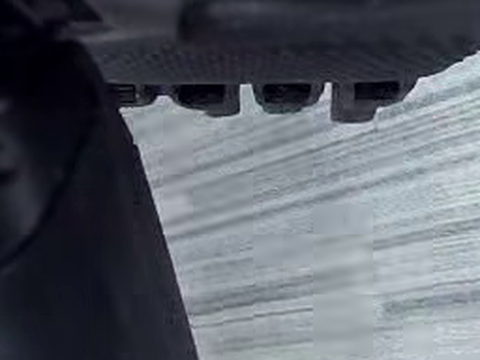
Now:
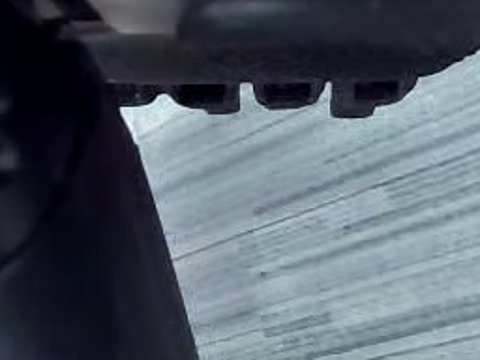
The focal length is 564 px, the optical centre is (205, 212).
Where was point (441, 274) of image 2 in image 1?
[213, 251]
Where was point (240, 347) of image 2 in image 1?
hidden
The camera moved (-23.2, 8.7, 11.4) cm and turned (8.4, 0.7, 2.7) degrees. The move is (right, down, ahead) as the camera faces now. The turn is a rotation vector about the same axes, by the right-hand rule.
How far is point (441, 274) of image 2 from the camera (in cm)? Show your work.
In image 1: (213, 251)
Lens distortion: small
Without the rotation = (213, 251) rotated by (-8.4, -0.7, -2.7) degrees = (210, 335)
Disparity in x = 210 - 441 = -231 px
Pixels from centre = 210 - 205 = 5 px
Depth = (focal length × move right - pixels from centre × move ahead) / disparity = (564 × (-23.2) - 5 × 11.4) / (-231) = (-13084.8 - 57) / (-231) = -13141.8 / (-231) = 56.9 cm
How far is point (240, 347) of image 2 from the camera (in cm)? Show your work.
In image 1: hidden, so can't triangulate
Depth ≈ 68.0 cm
